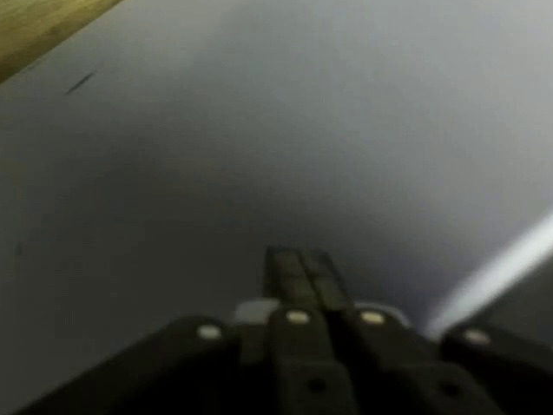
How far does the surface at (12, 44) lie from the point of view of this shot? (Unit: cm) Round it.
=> The surface at (12, 44) sits about 39 cm away.
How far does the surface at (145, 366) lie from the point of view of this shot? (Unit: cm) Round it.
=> The surface at (145, 366) sits about 10 cm away.
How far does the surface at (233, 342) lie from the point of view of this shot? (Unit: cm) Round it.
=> The surface at (233, 342) sits about 12 cm away.
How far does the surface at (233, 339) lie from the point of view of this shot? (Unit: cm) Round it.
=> The surface at (233, 339) sits about 12 cm away.
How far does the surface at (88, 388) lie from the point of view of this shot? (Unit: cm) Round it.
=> The surface at (88, 388) sits about 10 cm away.
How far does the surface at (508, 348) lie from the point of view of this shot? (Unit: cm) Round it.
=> The surface at (508, 348) sits about 12 cm away.
